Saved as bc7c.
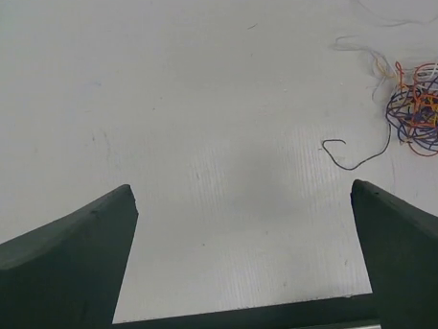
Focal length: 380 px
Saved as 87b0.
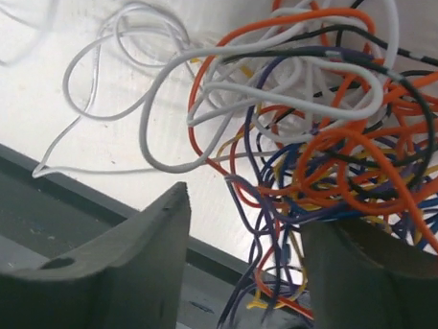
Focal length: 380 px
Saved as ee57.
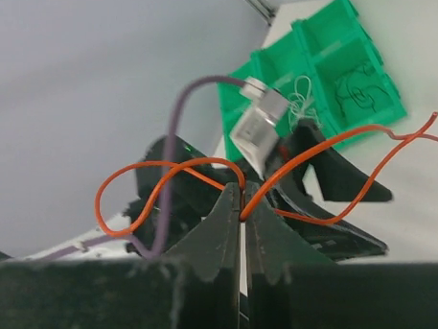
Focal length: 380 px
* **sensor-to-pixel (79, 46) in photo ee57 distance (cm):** 77.7
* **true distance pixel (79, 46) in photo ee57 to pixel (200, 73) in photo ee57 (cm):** 31.1
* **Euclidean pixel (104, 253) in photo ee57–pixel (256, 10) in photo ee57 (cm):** 83.7
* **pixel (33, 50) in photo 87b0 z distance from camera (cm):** 17.2
